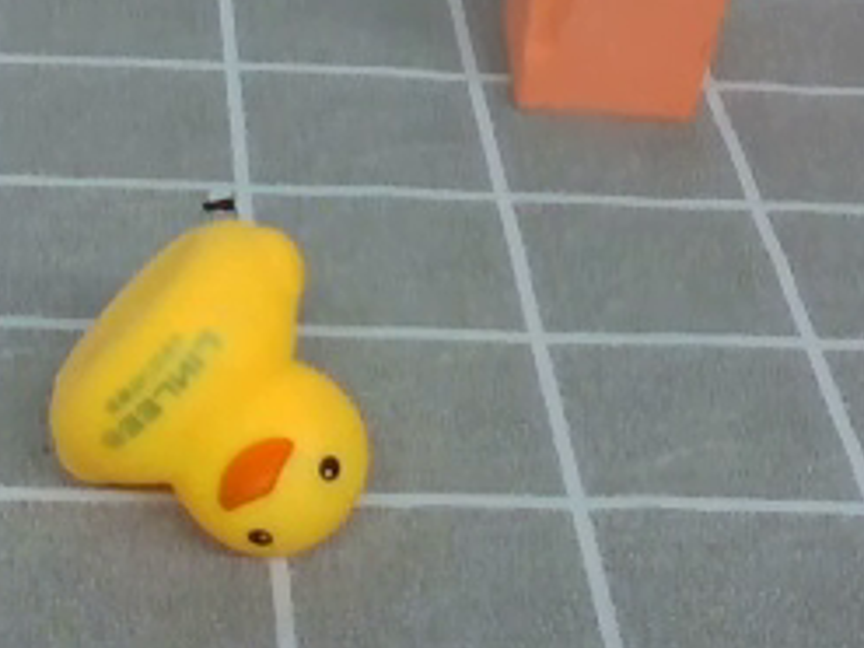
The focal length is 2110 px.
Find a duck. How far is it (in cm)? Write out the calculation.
Pixel: (187, 394)
Edges: (96, 319), (368, 440)
Span in pixels = √((368 − 96)² + (440 − 319)²) = 298 px
Physical span ≈ 4.5 cm
Depth = focal length × physical span / span in pixels = 2110 × 4.5 / 298 = 31.9 cm
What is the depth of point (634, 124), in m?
0.42
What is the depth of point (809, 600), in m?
0.33
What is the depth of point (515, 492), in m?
0.34
